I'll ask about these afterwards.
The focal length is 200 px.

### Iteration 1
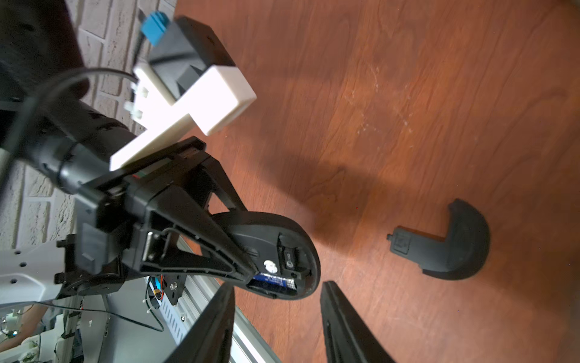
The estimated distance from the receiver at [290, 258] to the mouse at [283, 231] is 1.8 centimetres.
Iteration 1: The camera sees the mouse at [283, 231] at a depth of 13.2 centimetres.

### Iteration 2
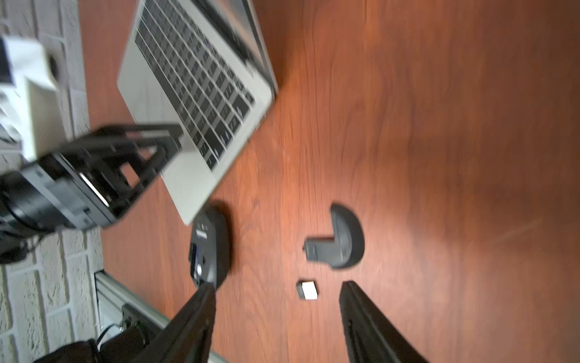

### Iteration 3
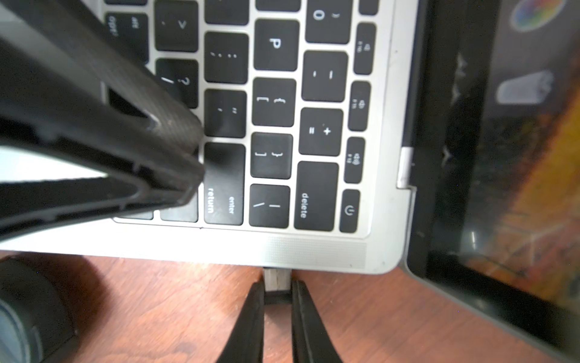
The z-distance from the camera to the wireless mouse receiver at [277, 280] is 9.0 centimetres.
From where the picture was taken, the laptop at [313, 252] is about 8.9 centimetres away.
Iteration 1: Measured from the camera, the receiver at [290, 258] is 13.4 centimetres away.
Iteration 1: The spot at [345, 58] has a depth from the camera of 21.0 centimetres.

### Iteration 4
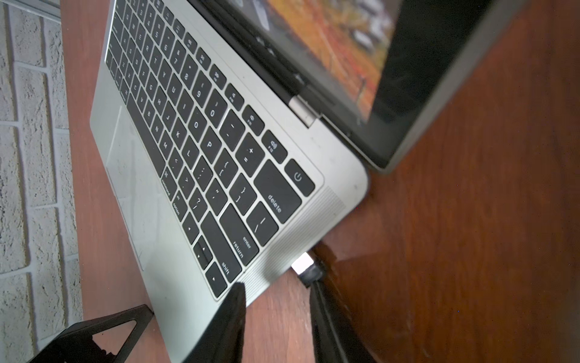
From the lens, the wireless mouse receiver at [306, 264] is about 9.6 centimetres away.

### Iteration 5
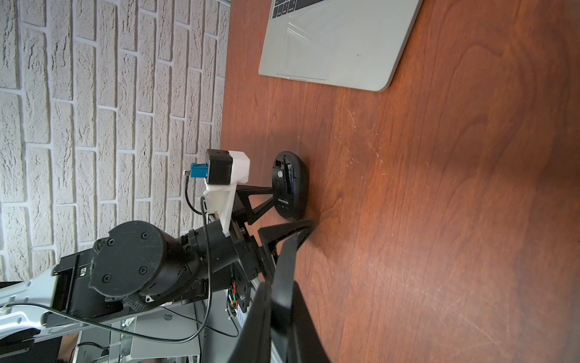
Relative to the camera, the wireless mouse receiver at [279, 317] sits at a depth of 7.0 centimetres.

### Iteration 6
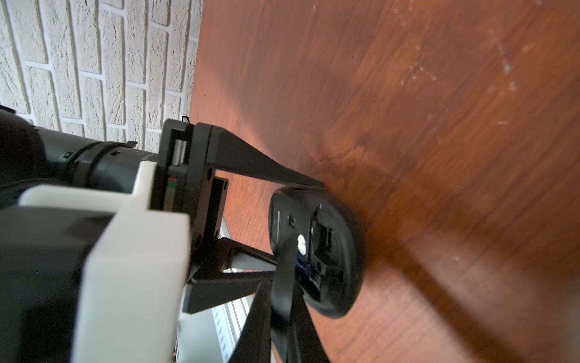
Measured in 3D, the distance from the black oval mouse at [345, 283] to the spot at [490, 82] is 9.8 centimetres.
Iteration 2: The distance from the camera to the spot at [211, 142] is 26.2 centimetres.
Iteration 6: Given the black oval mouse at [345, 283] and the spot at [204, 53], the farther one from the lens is the spot at [204, 53].
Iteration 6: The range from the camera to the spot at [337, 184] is 14.1 centimetres.
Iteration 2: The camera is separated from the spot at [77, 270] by 57.3 centimetres.
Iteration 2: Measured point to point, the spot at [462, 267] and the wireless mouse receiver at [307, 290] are 12.4 centimetres apart.
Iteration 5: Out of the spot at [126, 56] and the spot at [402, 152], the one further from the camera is the spot at [126, 56].
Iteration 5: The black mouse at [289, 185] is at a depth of 30.0 centimetres.
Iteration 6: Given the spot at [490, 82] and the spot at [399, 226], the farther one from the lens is the spot at [399, 226].
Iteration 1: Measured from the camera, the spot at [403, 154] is 16.9 centimetres away.
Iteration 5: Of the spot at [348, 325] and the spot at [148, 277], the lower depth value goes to the spot at [148, 277].
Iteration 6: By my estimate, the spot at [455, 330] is 8.6 centimetres from the camera.
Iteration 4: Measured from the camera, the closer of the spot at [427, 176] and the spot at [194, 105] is the spot at [427, 176].
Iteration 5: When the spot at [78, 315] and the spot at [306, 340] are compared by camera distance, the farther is the spot at [78, 315].
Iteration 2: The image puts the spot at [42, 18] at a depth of 51.6 centimetres.
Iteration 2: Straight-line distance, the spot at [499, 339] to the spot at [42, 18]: 96.6 centimetres.
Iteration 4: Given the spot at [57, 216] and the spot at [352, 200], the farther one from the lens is the spot at [57, 216].
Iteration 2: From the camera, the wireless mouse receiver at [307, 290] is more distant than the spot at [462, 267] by 6.6 centimetres.
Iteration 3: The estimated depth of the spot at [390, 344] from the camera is 10.0 centimetres.
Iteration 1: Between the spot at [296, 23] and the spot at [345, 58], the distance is 9.5 centimetres.
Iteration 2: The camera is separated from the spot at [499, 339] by 12.7 centimetres.
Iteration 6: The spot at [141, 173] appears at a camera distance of 9.6 centimetres.
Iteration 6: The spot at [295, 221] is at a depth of 11.9 centimetres.
